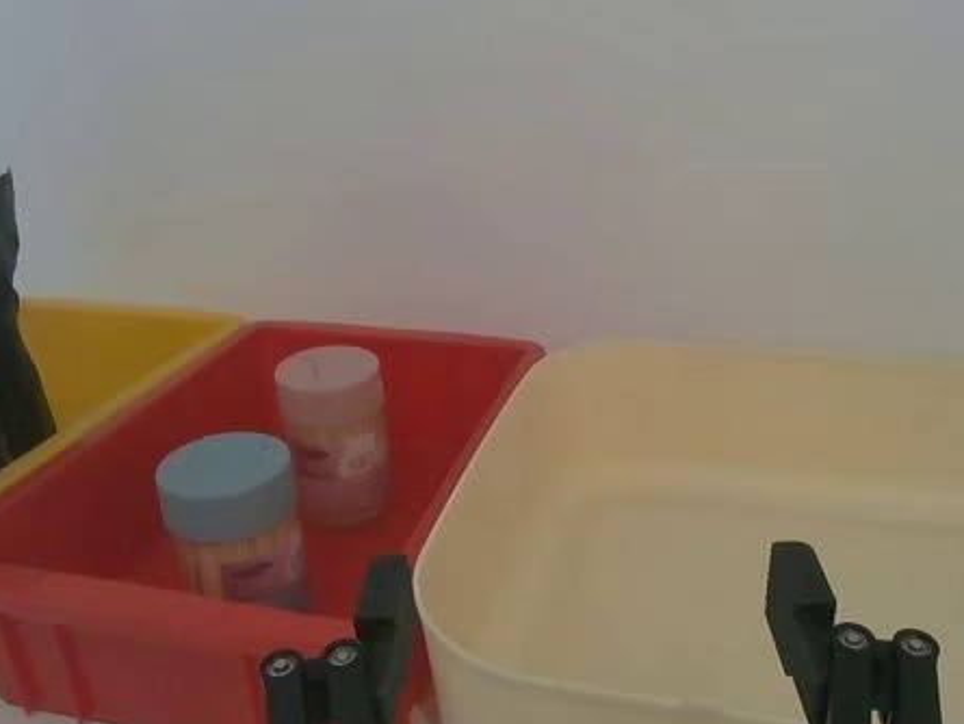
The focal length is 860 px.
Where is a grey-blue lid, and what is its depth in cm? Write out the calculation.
Location: (226, 488)
Edge pixels: (158, 497), (293, 477)
Span in the image = sqrt((293 - 158)^2 + (497 - 477)^2) = 136 px
Real span ≈ 4.9 cm
Distance from the camera = focal length * real span / span in the image = 860 * 4.9 / 136 = 31.0 cm
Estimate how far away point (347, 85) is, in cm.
51.9
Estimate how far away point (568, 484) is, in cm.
44.8
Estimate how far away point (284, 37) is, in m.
0.514
